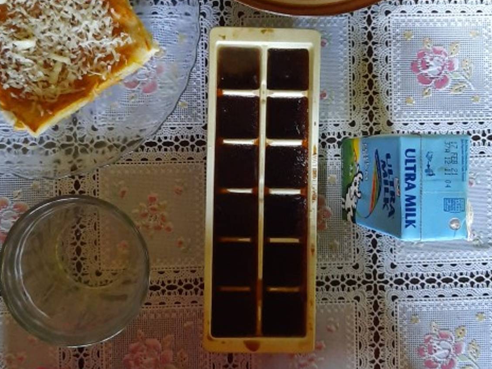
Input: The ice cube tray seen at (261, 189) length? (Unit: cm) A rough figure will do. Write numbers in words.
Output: Twenty-one centimetres.
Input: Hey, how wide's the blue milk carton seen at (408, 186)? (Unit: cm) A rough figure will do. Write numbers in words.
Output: Six centimetres.
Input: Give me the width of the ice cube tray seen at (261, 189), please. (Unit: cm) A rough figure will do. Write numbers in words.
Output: Seven centimetres.
